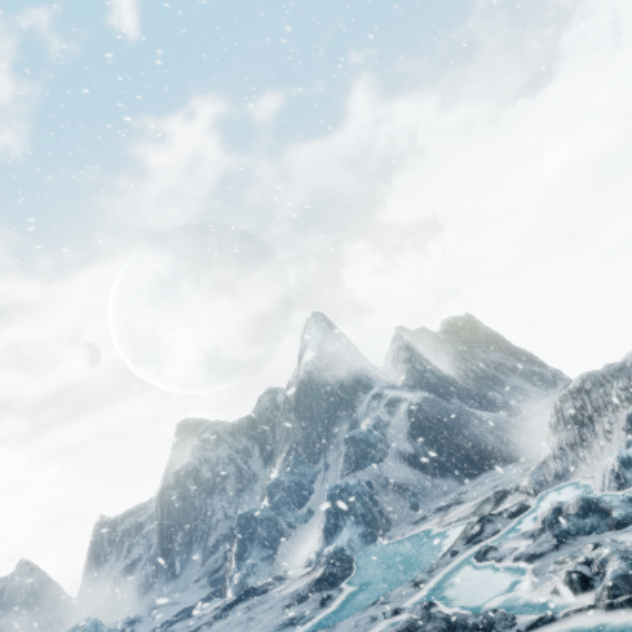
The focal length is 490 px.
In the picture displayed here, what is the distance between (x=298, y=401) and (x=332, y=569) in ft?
134

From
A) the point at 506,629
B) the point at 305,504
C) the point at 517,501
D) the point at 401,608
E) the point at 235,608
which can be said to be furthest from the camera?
the point at 305,504

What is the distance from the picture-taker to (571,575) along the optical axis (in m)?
16.1

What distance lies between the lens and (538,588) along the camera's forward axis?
17564mm

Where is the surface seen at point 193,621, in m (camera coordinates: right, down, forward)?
(-11.50, 28.44, 46.87)

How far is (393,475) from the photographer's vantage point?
179 ft

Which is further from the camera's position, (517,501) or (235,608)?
(235,608)

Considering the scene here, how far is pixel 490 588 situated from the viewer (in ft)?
69.0

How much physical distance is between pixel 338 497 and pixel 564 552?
3447 centimetres

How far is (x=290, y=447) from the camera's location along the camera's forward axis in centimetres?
7495

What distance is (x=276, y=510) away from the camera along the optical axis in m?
62.1

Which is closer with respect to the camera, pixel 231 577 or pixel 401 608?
pixel 401 608

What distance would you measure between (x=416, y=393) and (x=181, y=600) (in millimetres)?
44654

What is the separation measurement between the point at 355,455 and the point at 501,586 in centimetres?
3870

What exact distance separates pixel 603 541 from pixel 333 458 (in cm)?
5154

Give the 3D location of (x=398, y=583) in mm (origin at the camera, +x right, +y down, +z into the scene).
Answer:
(4563, 15133, 28924)

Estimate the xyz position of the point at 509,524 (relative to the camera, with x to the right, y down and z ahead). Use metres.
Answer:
(10.61, 11.59, 28.43)

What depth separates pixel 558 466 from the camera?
3364 cm

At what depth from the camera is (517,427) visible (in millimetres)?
62832

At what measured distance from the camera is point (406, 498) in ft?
168

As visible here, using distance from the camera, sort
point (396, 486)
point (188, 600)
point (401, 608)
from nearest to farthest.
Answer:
point (401, 608) → point (396, 486) → point (188, 600)

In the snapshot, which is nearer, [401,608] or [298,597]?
[401,608]

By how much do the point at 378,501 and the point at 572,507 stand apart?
3137 cm
